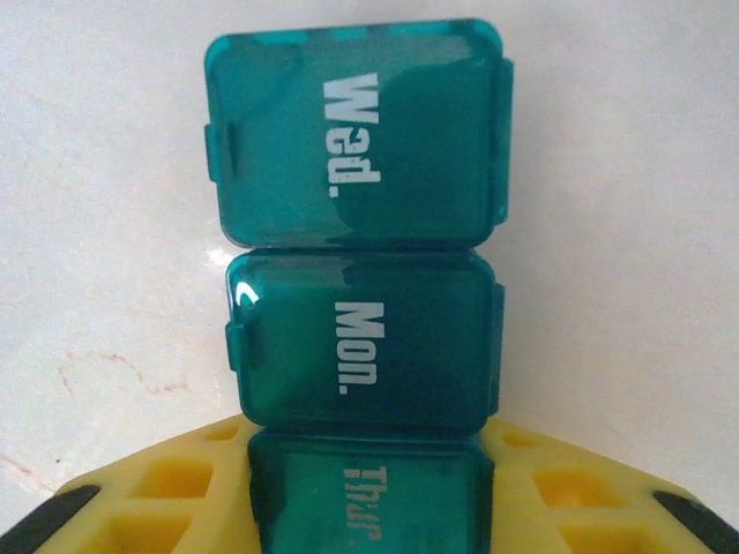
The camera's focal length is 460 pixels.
Query: How far is the spot at (192,454) from where the picture was taken? Measure in inches. A rough figure will do.
Result: 3 inches.
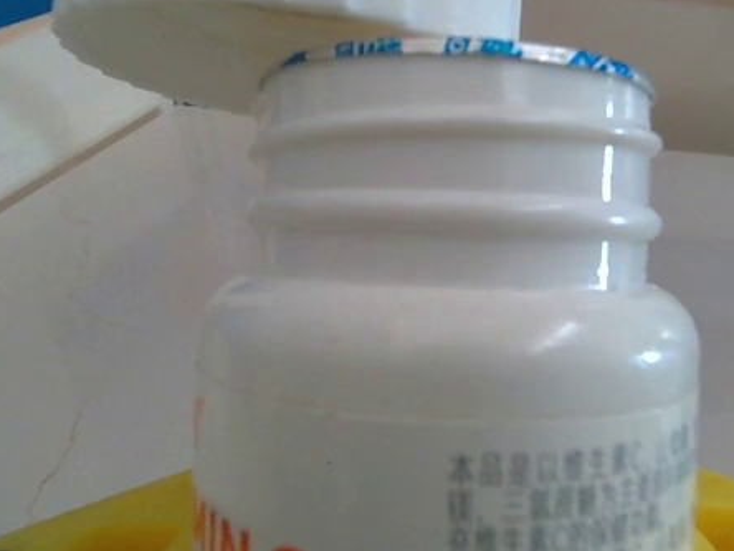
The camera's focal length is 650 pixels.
Query: How far is the spot at (164,270) from where the picture was taken? Measure in inches. A rough figure will do.
Result: 18 inches.
